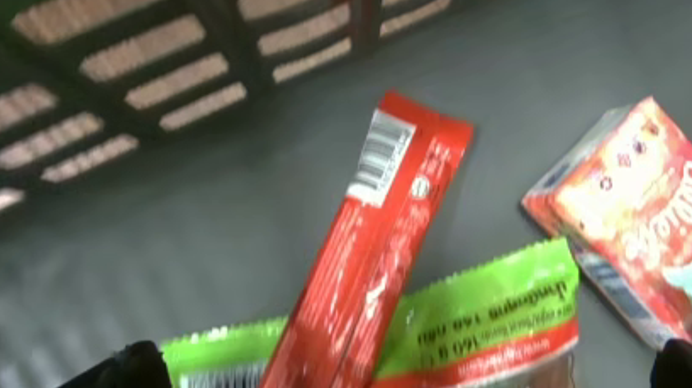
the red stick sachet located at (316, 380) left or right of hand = Left
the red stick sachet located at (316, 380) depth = 16.5 cm
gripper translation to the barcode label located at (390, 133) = 0.7 cm left, 0.6 cm up, 9.7 cm forward
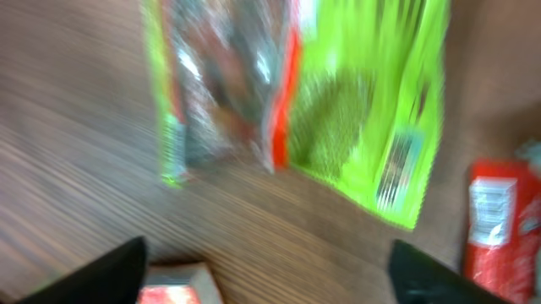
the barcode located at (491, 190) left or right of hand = Right
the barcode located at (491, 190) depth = 14.0 cm
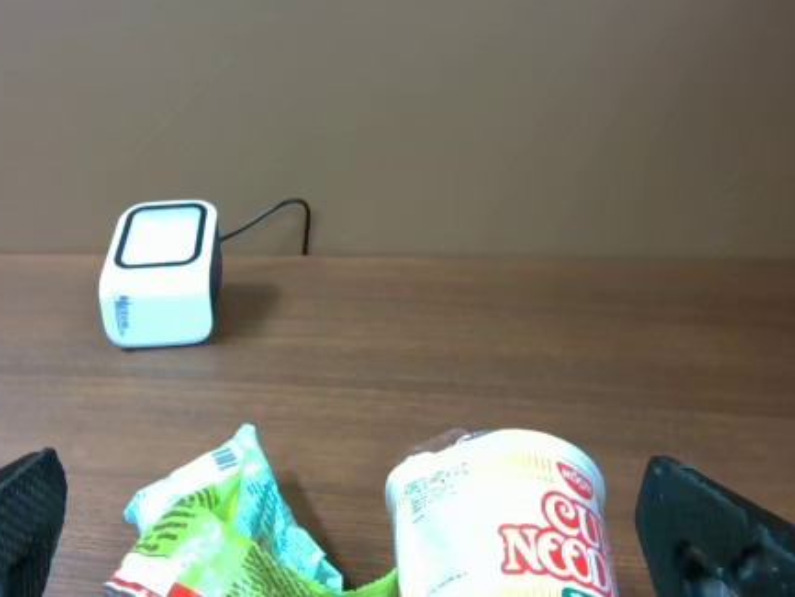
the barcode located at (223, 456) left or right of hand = Left
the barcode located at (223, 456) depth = 31.0 cm
